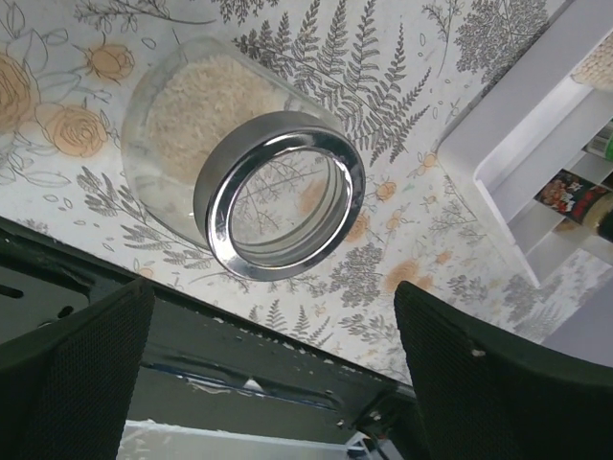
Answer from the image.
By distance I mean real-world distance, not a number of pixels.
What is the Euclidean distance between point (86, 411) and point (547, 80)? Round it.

distance from point (86, 411) to point (547, 80) is roughly 14 inches

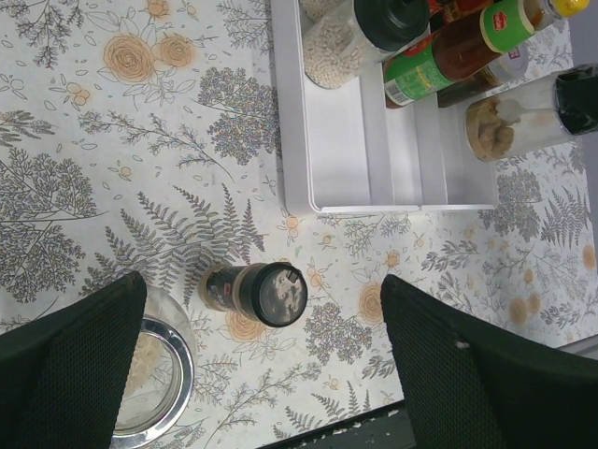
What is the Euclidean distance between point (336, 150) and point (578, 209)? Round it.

distance from point (336, 150) to point (578, 209) is roughly 19 inches

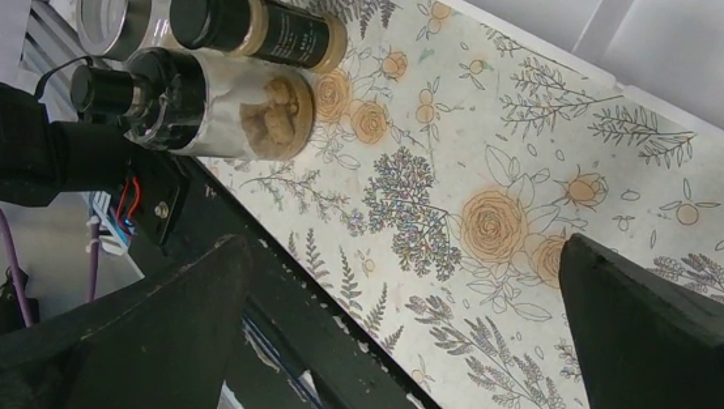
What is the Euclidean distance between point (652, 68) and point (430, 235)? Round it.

distance from point (652, 68) to point (430, 235) is roughly 6 inches

